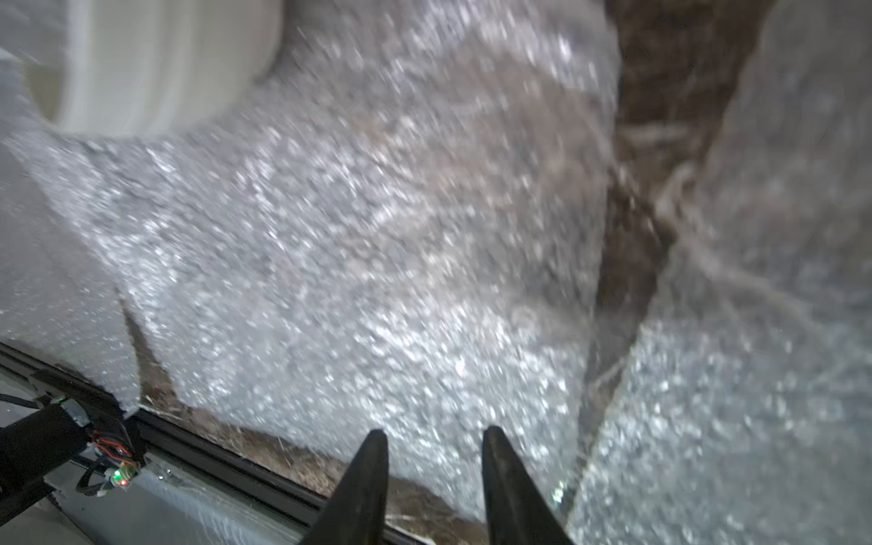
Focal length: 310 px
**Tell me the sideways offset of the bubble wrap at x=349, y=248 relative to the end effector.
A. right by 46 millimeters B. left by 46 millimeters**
B.

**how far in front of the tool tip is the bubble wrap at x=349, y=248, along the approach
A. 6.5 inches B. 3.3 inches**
B.

